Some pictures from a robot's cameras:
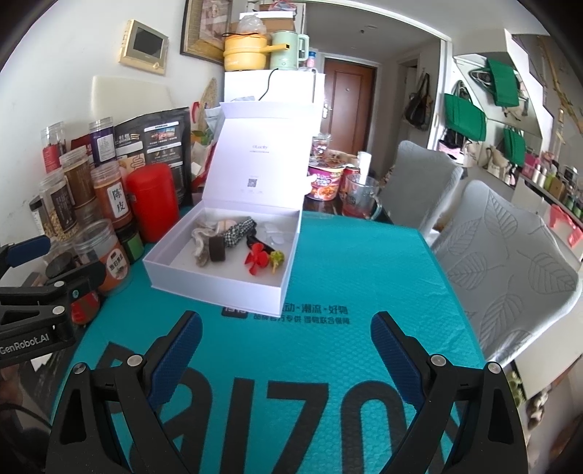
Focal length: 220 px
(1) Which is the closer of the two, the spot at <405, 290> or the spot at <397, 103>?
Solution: It's the spot at <405, 290>.
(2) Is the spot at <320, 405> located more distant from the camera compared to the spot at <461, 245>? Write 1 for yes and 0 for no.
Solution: 0
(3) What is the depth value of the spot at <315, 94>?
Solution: Around 91.7 cm.
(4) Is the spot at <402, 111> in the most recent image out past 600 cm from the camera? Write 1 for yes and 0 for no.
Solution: 0
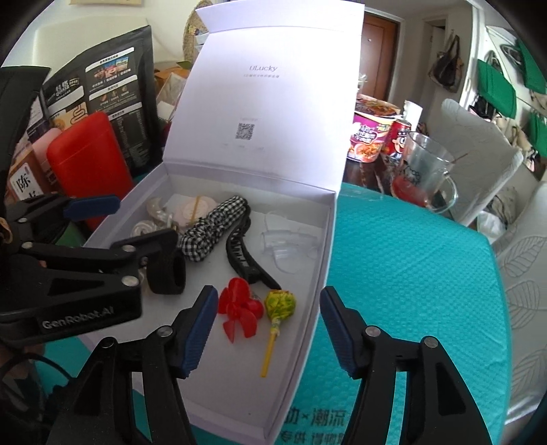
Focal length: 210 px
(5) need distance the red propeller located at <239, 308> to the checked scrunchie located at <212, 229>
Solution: I'd say 9.0 cm.
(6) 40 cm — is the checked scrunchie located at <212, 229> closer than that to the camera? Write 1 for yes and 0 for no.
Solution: 1
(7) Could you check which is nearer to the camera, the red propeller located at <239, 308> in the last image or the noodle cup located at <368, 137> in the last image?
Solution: The red propeller sits closer.
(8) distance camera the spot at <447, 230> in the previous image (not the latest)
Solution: Looks like 50.4 cm.
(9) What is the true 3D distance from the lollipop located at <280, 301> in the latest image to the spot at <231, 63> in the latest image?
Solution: Straight line: 28.1 cm.
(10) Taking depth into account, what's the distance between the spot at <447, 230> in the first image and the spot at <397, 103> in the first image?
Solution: Best guess: 285.0 cm.
